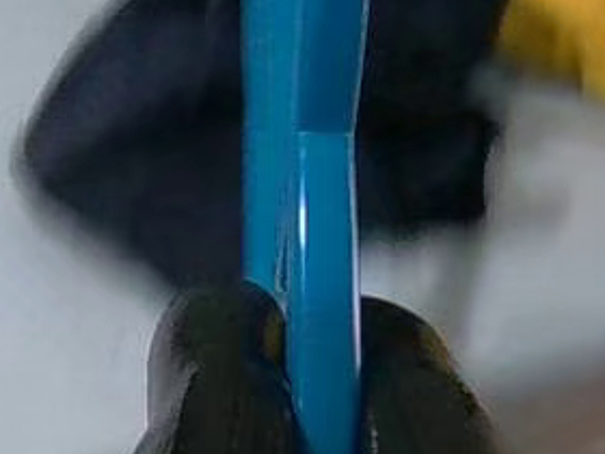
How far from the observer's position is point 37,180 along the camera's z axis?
25.2cm

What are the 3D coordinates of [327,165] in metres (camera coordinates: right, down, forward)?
(0.002, -0.005, 0.081)

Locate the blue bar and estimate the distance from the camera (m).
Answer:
[307,33], 0.082 m

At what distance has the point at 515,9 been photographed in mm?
340

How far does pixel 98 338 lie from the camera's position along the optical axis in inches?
8.12

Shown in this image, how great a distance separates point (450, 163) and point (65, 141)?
0.11 m

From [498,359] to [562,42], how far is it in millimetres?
171

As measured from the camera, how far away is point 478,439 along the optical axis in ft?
0.22

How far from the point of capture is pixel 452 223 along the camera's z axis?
0.802 feet

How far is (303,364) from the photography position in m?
0.07

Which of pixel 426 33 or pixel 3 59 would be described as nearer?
pixel 426 33

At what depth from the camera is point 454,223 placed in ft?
0.81

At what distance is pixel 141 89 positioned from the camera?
0.24m

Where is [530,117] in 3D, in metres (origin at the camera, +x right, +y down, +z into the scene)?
(0.078, -0.037, 0.313)

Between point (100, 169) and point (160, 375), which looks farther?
point (100, 169)

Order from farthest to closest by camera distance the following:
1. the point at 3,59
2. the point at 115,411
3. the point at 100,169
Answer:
the point at 3,59
the point at 100,169
the point at 115,411

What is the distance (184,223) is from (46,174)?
0.180 feet

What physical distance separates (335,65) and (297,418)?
32 mm
